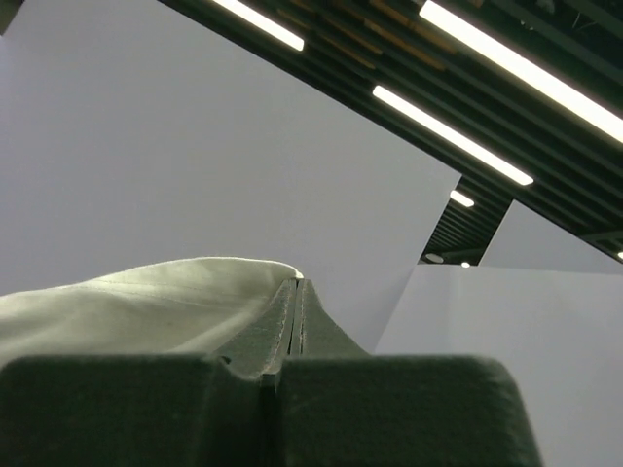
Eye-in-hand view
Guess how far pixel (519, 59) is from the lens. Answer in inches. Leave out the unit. 67.0
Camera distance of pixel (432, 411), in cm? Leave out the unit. 3.1
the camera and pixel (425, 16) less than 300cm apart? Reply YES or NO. YES
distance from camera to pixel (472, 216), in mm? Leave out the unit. 3059
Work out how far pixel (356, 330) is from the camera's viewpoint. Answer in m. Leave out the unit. 0.956
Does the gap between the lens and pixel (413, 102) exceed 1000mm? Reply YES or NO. YES
